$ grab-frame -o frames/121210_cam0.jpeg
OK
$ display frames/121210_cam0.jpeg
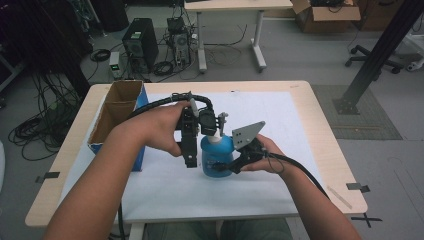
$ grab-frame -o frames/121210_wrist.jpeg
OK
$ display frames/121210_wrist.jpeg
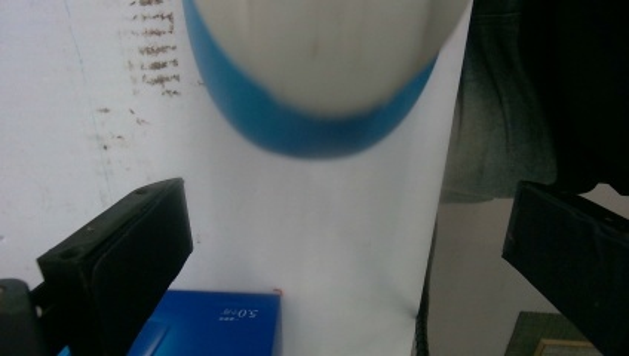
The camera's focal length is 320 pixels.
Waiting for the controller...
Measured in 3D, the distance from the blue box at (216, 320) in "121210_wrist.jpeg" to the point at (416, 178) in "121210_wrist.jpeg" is 21.8 centimeters.
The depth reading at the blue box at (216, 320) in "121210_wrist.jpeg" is 28.7 centimeters.
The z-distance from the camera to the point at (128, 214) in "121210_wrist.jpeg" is 7.3 centimeters.
